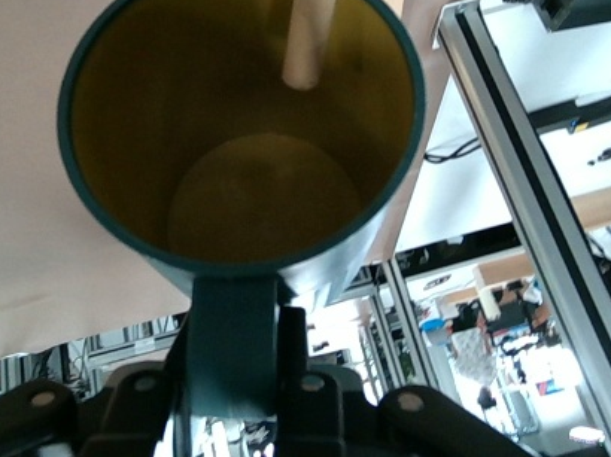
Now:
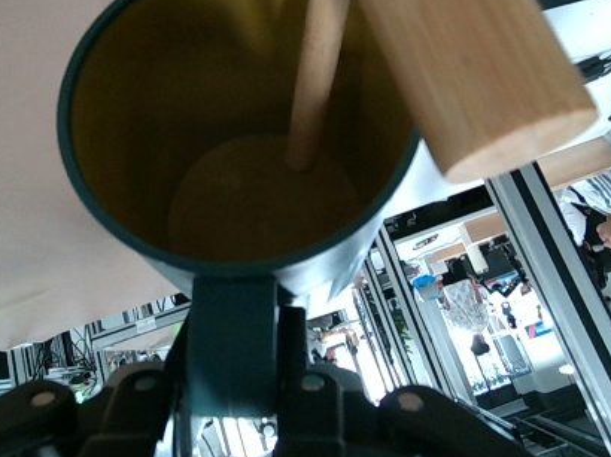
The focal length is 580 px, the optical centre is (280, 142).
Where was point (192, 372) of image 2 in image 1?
on the gripper
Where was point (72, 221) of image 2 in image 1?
[74, 221]
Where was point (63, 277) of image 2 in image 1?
[62, 283]
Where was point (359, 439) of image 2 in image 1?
on the gripper
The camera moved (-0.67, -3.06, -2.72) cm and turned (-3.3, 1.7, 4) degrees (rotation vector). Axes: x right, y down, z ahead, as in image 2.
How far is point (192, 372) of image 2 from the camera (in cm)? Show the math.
Same point in image 1: it moves with the camera, so can't triangulate
Depth by eye ≈ 11.7 cm
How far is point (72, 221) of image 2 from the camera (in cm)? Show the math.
Same point in image 1: (74, 221)
Lens distortion: small
Corrected for the turn = (74, 221) rotated by (3.3, -1.7, -4) degrees = (61, 203)
Parallax in y = 203 - 221 = -18 px
Pixels from centre = 203 - 142 = 61 px
Depth = (focal length × move down - pixels from centre × move ahead) / parallax = (580 × (-3.06) - 61 × (-2.72)) / (-18) = (-1774.8 - (-165.92)) / (-18) = -1608.88 / (-18) = 89.4 cm
